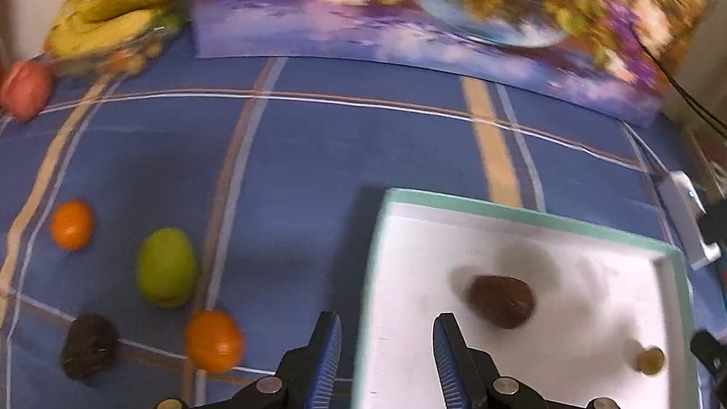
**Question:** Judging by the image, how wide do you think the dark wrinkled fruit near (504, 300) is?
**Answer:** Something like 3.2 centimetres.

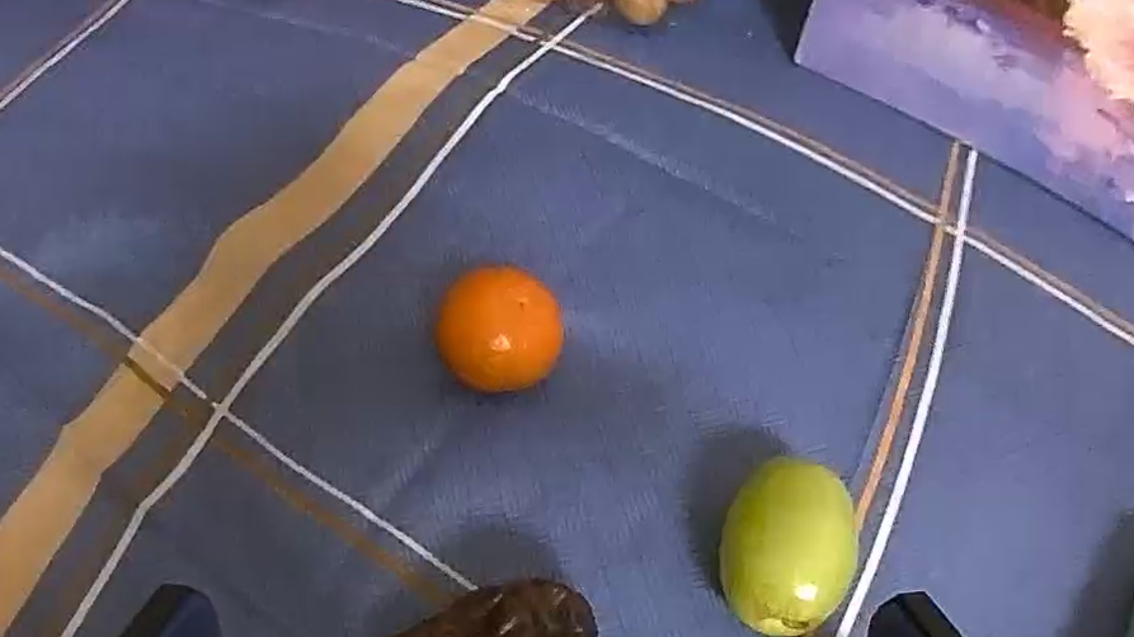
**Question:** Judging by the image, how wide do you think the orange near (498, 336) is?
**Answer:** Something like 3.7 centimetres.

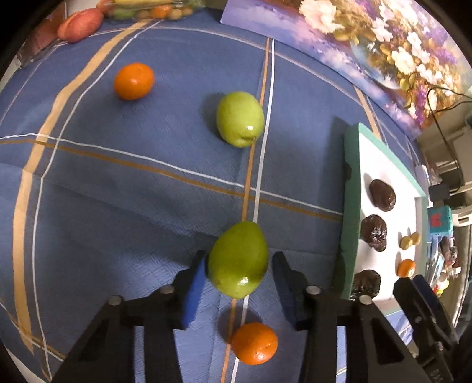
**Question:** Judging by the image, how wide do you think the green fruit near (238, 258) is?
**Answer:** Something like 3.5 centimetres.

